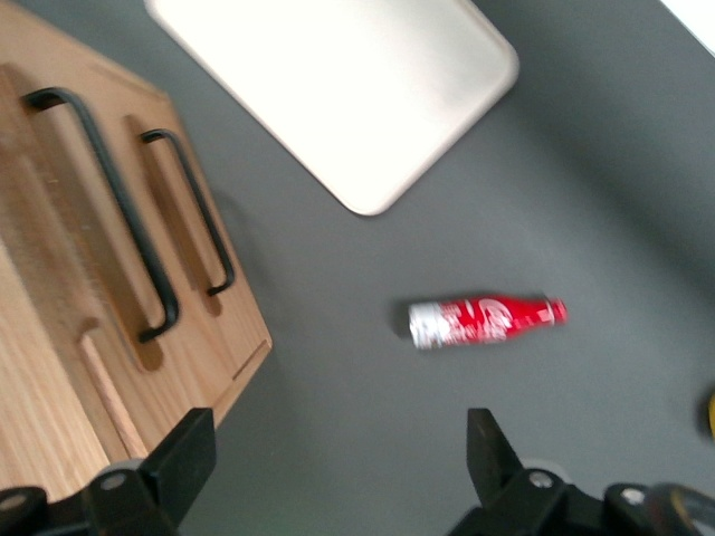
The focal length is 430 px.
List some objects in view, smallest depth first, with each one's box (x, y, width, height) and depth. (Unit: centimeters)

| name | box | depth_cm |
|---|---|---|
| wooden cabinet | [0, 0, 271, 499] | 29.5 |
| red coca-cola bottle | [409, 295, 159, 55] | 51.7 |
| white rectangular tray | [146, 0, 372, 216] | 51.7 |

